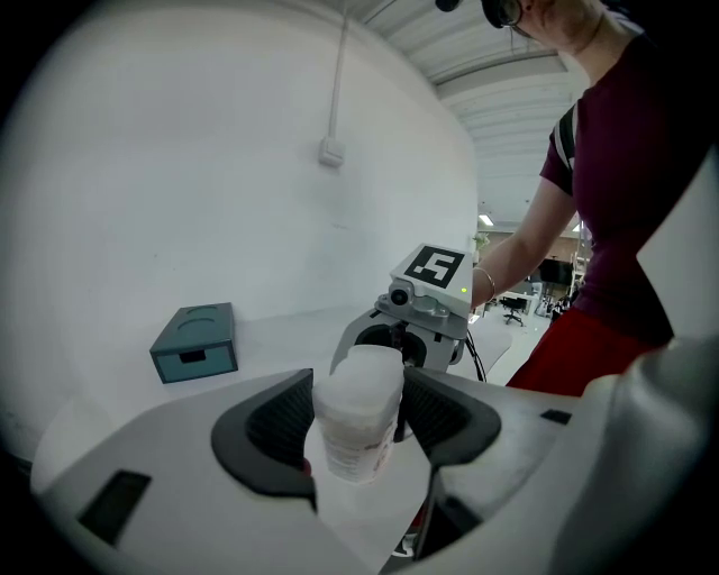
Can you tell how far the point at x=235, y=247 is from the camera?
about 41.2 centimetres
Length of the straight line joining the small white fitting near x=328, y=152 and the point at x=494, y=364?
about 80.5 centimetres
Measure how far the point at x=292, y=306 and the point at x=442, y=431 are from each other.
about 55.9 centimetres
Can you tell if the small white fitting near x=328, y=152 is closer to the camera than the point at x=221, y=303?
no
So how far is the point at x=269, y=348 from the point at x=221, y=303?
about 21.6 centimetres
